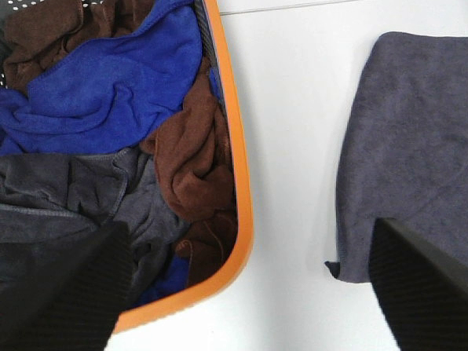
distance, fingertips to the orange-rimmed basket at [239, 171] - 14.9 centimeters.
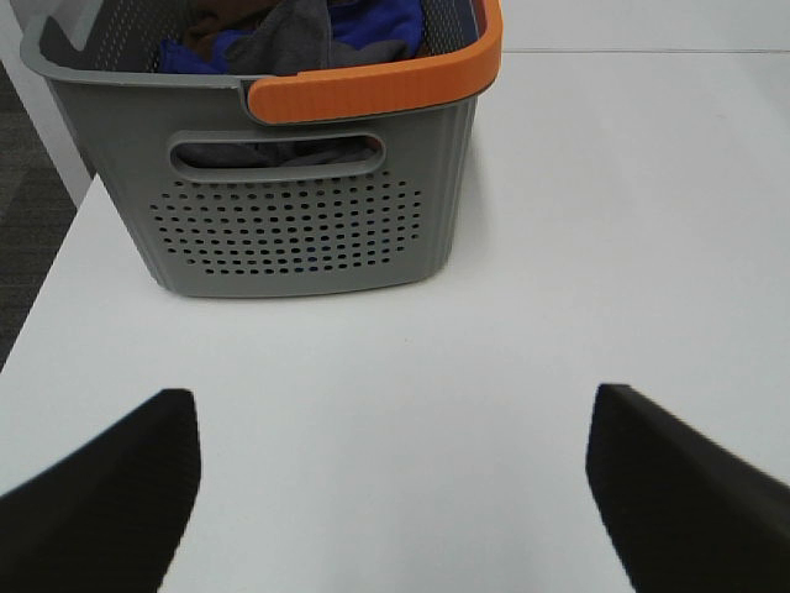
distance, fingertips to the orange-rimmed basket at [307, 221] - 28.4 centimeters.
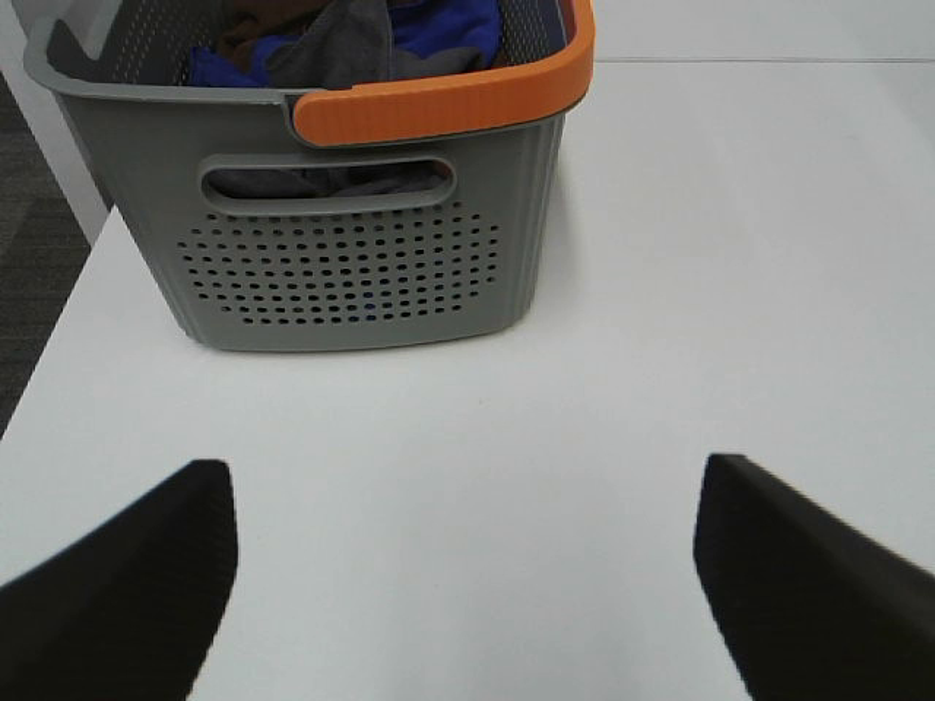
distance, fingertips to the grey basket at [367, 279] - 29.4 centimeters.
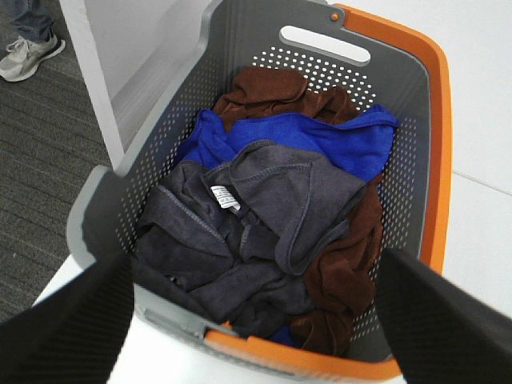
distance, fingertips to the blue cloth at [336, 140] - 40.7 centimeters.
